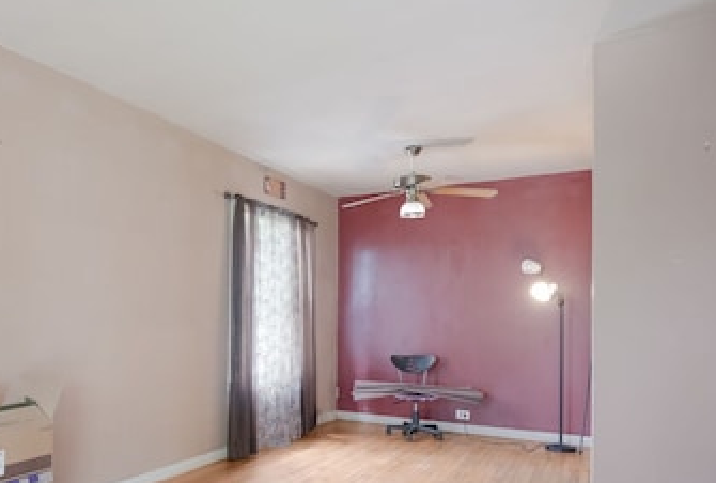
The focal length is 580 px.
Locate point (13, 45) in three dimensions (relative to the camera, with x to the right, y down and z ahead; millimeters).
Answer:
(-1848, -1045, 2976)

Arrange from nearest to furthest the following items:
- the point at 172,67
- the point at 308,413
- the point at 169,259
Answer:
the point at 172,67
the point at 169,259
the point at 308,413

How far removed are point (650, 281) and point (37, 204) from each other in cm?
324

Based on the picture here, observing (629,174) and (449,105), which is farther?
(449,105)

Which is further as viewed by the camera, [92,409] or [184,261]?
[184,261]

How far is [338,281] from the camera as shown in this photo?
6874 mm

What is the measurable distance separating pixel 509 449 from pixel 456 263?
192cm

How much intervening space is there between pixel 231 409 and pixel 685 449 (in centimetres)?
303

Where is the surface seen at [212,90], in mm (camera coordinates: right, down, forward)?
(-946, -944, 3718)

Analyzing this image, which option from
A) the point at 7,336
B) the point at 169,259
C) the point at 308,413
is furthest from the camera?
the point at 308,413

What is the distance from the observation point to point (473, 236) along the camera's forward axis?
20.8 ft

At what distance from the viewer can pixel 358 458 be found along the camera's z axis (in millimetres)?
4873

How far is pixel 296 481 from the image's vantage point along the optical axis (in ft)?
13.3

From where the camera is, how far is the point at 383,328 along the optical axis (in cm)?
659

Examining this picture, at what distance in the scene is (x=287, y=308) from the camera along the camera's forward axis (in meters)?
5.53

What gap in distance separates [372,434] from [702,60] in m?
4.17

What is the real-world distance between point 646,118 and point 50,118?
3.17 m

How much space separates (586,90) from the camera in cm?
405

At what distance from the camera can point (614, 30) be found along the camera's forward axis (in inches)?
129

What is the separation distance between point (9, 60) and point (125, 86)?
2.32 feet

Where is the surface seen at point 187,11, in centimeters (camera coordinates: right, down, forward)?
(-82, -107, 278)

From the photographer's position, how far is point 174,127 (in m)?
4.27

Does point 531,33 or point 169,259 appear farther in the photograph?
point 169,259
